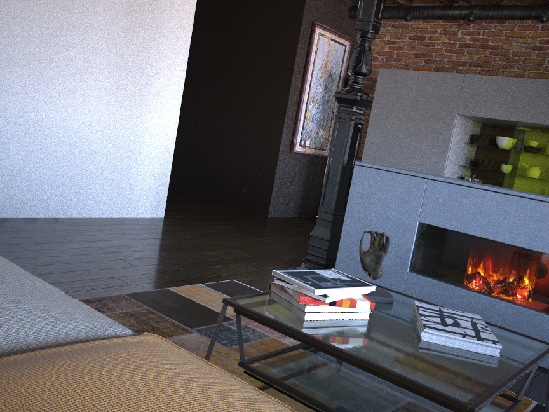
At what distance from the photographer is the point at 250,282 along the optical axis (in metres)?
3.47

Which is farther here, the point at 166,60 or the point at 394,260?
the point at 166,60

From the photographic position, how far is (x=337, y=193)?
3761 millimetres

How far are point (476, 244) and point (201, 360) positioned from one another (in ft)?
6.96

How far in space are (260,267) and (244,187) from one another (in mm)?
2764

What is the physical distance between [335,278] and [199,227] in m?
3.37

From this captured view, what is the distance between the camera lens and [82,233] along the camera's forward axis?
13.1ft

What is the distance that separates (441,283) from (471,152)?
3.19 metres

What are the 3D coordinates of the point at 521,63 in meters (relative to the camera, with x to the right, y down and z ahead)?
(2.52, -1.45, 5.74)

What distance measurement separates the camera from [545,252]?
2788 millimetres

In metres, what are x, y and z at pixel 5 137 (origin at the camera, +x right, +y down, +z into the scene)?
(-1.87, -0.48, 3.93)

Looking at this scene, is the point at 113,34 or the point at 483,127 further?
the point at 483,127

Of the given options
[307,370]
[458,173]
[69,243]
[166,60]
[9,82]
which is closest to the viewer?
[307,370]

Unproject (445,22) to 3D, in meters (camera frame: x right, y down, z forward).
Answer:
(1.89, -2.03, 6.26)

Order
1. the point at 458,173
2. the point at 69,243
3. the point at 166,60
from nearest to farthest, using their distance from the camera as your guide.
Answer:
the point at 69,243, the point at 166,60, the point at 458,173

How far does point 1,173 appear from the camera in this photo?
397cm

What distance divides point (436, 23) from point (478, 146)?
4.91ft

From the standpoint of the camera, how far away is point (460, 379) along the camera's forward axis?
4.45 ft

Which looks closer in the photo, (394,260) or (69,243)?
(394,260)

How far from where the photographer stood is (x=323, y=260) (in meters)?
3.80

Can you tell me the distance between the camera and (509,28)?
19.1 feet

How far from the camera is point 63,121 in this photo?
167 inches

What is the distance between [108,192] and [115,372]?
3.78m
